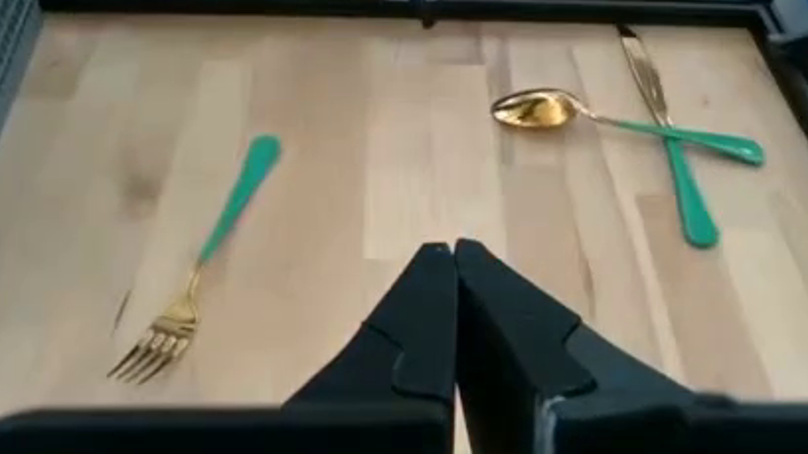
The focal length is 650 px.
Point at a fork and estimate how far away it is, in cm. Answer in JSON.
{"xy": [164, 340], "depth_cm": 37.9}
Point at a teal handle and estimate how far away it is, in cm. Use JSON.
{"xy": [265, 145], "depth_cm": 47.7}
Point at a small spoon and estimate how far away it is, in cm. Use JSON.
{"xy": [538, 109], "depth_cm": 49.2}
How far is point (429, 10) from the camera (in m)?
0.563
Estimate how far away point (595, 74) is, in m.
0.537
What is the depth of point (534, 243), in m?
0.427
